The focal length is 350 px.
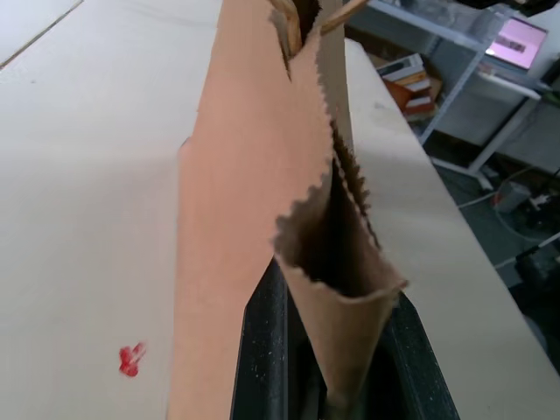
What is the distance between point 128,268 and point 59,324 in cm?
3.9

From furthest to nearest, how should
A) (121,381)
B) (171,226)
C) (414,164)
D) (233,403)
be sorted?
(414,164)
(171,226)
(121,381)
(233,403)

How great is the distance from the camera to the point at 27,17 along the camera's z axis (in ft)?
0.993

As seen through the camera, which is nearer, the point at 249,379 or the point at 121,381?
the point at 249,379

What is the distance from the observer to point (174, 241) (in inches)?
7.69

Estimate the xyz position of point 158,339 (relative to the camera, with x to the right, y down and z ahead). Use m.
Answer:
(-0.055, 0.058, 0.152)

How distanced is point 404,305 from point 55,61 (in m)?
0.319

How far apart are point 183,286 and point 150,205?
63 mm

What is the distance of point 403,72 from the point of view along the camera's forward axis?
4.059 ft

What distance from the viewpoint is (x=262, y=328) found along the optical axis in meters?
0.063

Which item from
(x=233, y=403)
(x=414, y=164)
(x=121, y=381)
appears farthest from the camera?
(x=414, y=164)

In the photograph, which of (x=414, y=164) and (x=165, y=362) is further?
(x=414, y=164)

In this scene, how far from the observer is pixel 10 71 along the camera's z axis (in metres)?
0.244

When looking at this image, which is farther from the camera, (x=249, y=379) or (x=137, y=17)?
(x=137, y=17)

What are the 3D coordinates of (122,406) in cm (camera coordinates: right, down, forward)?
(-6.1, 7.6, 13.0)

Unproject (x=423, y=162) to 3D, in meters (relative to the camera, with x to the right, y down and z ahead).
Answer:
(0.156, -0.052, 0.373)

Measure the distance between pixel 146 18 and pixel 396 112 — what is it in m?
0.325

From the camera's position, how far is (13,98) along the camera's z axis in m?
0.226

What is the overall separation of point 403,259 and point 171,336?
169mm

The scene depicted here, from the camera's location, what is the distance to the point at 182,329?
0.155 m

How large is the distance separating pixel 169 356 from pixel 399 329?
118 millimetres

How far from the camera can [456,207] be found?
1.069ft

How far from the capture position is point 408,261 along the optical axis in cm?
24.9
